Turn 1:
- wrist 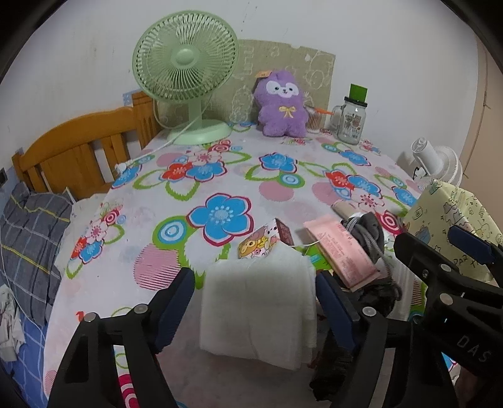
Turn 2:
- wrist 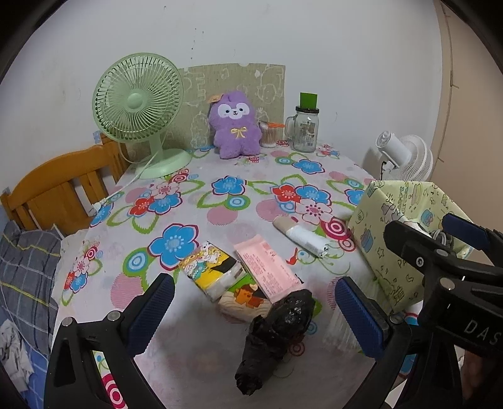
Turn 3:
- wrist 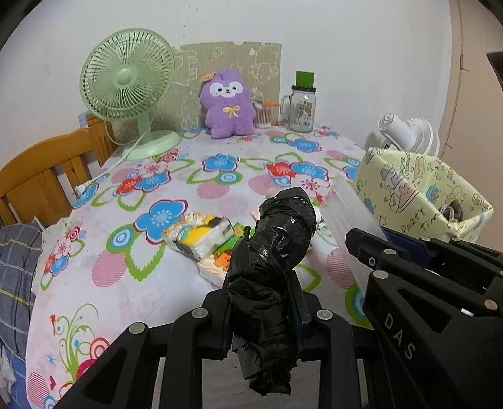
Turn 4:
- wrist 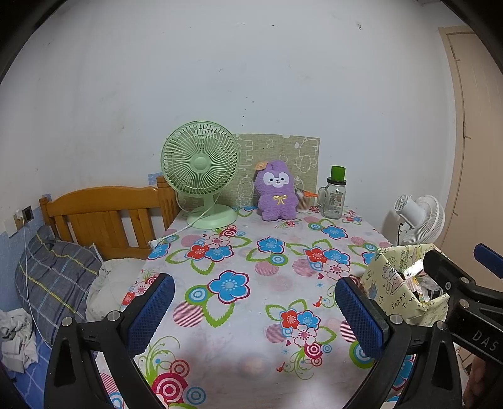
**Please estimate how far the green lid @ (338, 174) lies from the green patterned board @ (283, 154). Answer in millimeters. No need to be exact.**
220 millimetres

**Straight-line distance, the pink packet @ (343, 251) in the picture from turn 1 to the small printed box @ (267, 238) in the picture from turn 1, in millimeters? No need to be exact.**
75 millimetres

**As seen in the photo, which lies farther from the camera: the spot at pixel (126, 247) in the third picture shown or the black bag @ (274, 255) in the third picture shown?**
the spot at pixel (126, 247) in the third picture shown

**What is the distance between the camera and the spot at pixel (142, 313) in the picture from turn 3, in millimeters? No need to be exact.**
166 millimetres

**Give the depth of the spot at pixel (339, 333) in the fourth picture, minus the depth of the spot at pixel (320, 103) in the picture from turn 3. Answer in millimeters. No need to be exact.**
-421 millimetres

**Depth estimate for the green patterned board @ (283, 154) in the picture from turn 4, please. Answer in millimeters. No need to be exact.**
703 millimetres

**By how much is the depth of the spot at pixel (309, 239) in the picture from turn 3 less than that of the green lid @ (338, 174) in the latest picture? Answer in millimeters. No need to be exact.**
502 millimetres

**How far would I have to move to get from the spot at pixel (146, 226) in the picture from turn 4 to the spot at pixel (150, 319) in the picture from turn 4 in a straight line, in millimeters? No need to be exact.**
773 millimetres

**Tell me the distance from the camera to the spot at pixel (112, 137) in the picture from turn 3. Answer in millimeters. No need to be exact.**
544 millimetres

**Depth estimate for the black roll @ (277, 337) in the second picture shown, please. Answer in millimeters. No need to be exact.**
142 millimetres

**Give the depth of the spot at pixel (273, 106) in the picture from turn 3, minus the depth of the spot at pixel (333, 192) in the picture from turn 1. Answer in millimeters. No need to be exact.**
265 millimetres

